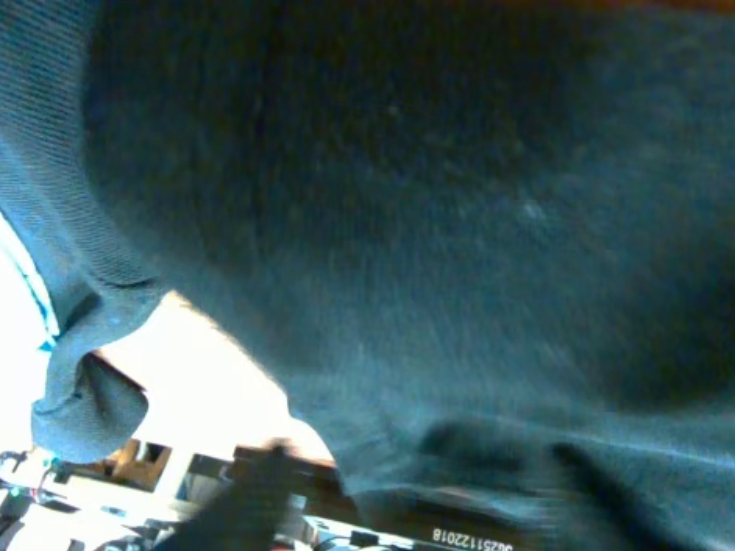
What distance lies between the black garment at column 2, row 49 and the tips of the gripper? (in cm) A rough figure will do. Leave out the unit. 9
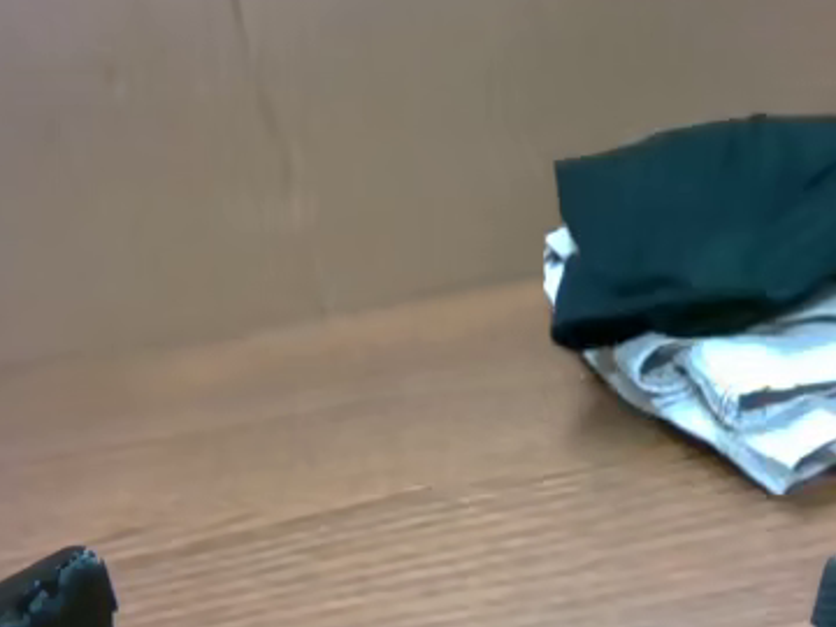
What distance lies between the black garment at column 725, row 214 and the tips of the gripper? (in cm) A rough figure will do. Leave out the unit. 36
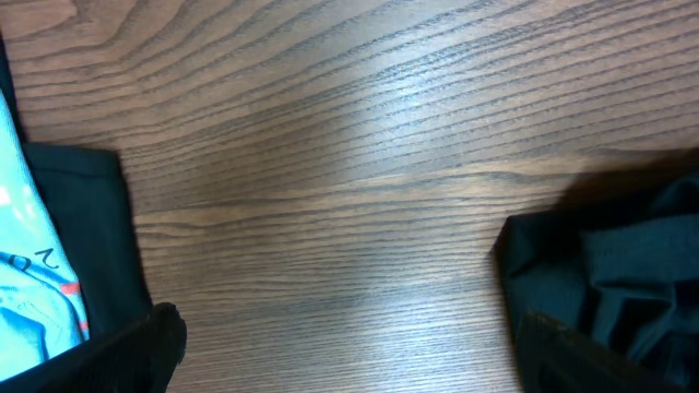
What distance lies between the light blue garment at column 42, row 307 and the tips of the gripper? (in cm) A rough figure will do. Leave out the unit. 22
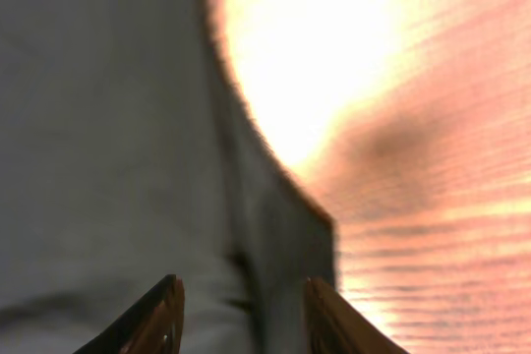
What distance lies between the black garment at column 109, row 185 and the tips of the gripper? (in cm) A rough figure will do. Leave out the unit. 13
